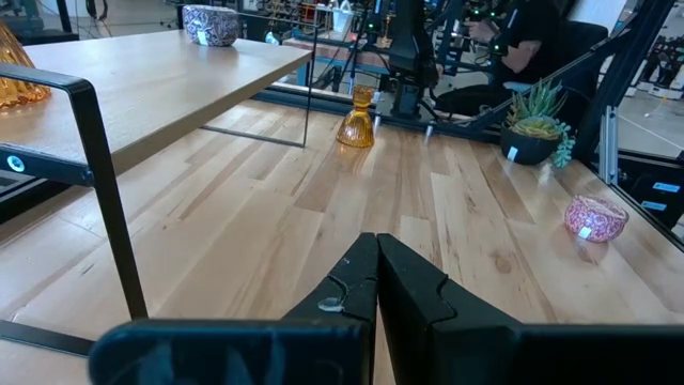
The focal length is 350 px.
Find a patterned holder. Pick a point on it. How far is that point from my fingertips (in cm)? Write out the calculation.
Where the fingertips would meet: at (376, 257), depth ≈ 11.0 cm
Patterned holder: at (596, 218), depth ≈ 43.9 cm
Ahead = object depth − fingertip depth = 43.9 − 11.0 = 32.9 cm
Right of the fingertips ≈ 31.3 cm
Down from the fingertips ≈ 0.9 cm
Straight-line distance = √(ahead² + right² + down²) = √(32.9² + 31.3² + 0.9²) = 45.4 cm
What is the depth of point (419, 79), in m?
0.688
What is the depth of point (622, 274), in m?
0.401
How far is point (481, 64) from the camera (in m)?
1.986
